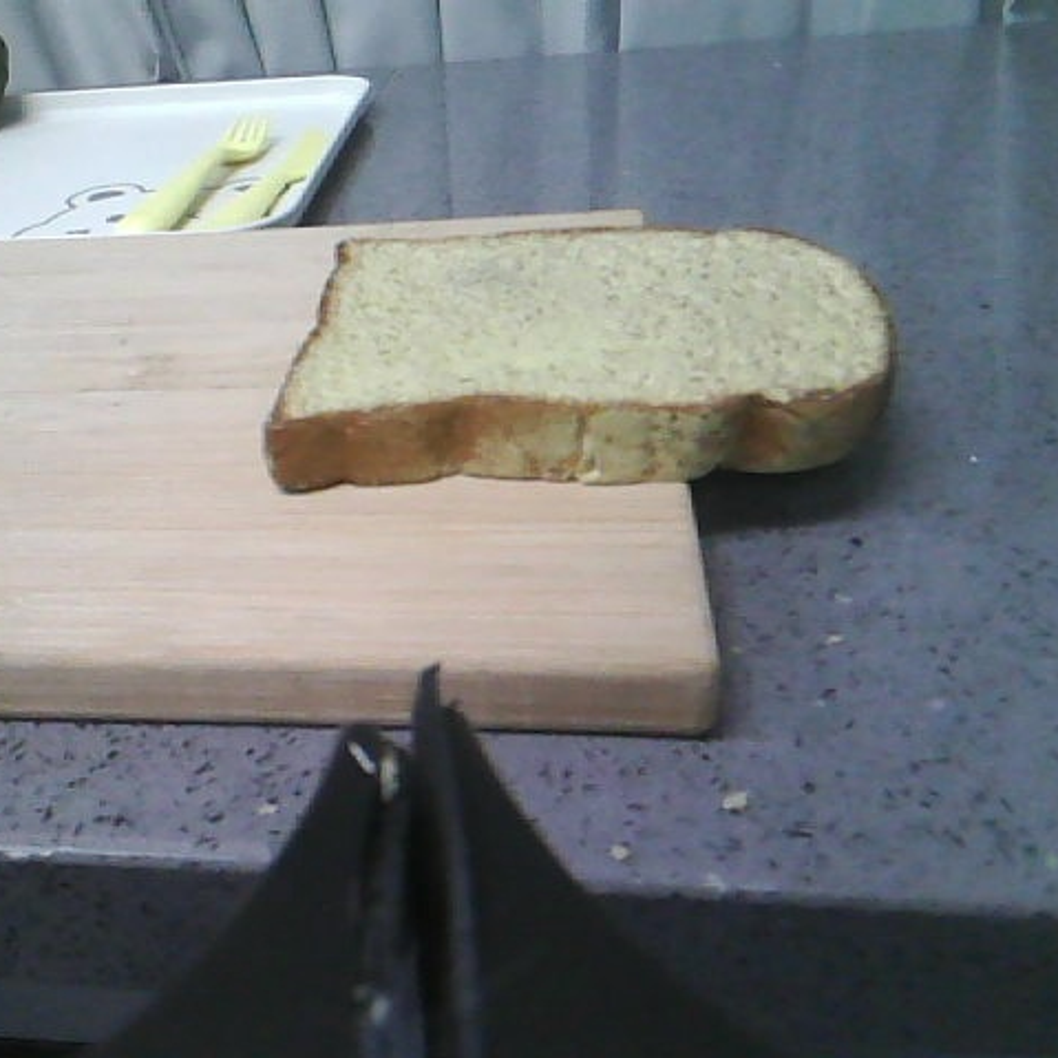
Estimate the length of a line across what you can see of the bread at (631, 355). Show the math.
Physical span ~ 13.8 cm
Edge pixels: (295, 362), (891, 350)
Span in the image = sqrt((891 - 295)**2 + (362 - 350)**2) = 596 px
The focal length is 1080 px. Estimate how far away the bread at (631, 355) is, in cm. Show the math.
Distance from the camera = focal length * physical span / span in the image = 1080 * 13.8 / 596 = 25.0 cm
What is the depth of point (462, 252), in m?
0.324
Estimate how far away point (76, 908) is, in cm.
19.2
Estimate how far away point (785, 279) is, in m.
0.287
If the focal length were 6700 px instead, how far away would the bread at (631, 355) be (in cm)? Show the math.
Distance from the camera = focal length * physical span / span in the image = 6700 * 13.8 / 596 = 155.1 cm
